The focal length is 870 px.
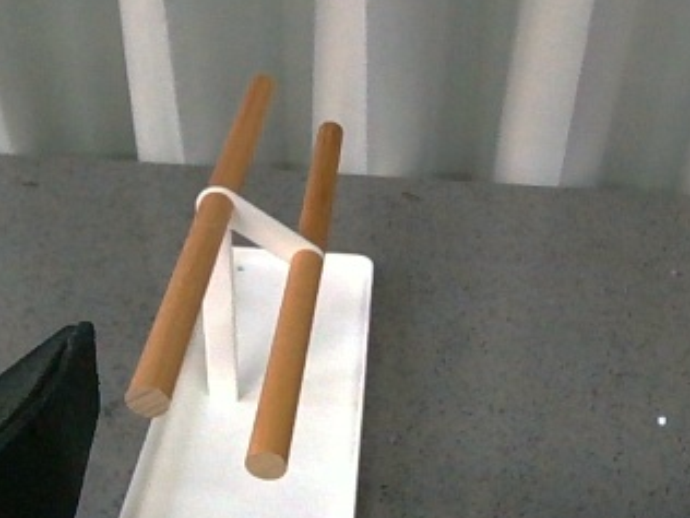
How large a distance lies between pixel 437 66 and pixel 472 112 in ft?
0.182

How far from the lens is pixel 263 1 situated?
0.636 metres

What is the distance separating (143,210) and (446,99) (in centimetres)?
24.5

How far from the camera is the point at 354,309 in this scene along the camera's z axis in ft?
1.808

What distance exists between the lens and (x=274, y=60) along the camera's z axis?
0.667 metres

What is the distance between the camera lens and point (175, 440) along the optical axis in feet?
1.522

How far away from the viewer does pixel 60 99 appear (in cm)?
70.3

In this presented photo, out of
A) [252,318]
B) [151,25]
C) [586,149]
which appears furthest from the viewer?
[586,149]

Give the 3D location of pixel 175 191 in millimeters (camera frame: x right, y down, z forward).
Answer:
(-128, -52, 662)

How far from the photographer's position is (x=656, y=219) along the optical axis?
650 millimetres

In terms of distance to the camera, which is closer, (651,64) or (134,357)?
(134,357)

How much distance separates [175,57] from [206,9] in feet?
0.134

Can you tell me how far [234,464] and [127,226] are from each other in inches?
9.18

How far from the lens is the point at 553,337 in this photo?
54.0cm

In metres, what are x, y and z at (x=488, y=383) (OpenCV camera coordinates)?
(0.082, 0.070, 0.505)

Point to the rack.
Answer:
(254, 396)

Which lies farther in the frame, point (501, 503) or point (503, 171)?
point (503, 171)

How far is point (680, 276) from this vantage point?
0.594 meters
